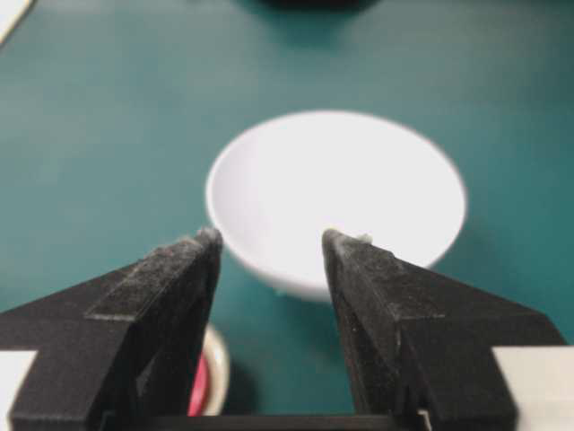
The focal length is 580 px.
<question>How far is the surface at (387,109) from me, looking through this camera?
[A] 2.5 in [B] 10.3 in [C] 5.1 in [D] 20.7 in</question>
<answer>D</answer>
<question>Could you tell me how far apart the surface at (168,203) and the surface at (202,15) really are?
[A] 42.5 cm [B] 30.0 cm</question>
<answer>B</answer>
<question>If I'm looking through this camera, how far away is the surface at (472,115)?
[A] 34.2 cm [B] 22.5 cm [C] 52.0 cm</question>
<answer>C</answer>
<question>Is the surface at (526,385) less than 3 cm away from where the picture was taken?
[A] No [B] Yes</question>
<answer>A</answer>
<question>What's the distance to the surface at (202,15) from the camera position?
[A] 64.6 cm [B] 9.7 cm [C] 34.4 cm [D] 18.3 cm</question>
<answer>A</answer>
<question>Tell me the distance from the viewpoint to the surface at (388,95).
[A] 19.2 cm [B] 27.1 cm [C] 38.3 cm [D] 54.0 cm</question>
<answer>D</answer>
